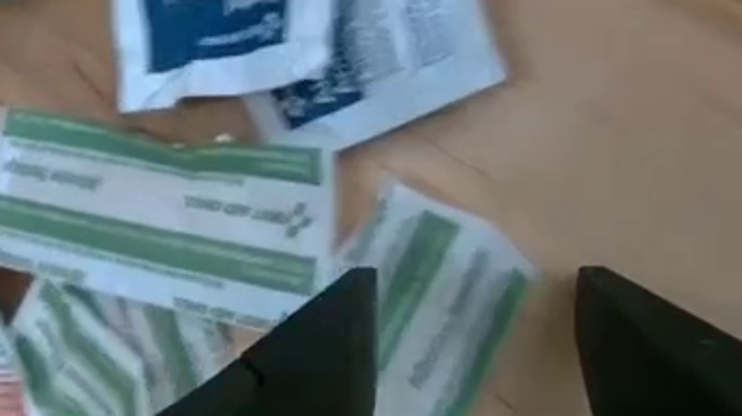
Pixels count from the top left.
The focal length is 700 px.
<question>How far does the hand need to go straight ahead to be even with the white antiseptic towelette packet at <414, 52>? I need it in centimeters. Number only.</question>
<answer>2</answer>
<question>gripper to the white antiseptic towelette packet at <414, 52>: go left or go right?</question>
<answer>left</answer>
